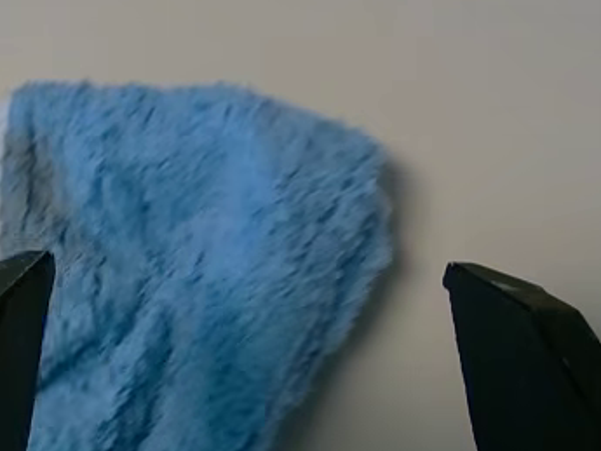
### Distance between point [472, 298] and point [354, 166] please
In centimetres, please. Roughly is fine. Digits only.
8

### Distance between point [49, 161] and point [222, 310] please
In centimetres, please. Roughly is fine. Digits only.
7

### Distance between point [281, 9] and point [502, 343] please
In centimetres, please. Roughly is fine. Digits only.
19

